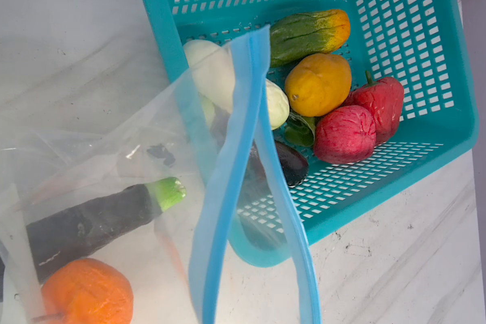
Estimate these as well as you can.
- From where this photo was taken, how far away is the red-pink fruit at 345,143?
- Its depth is about 12.1 inches.
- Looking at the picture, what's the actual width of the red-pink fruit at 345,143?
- I'd put it at 2.7 inches.
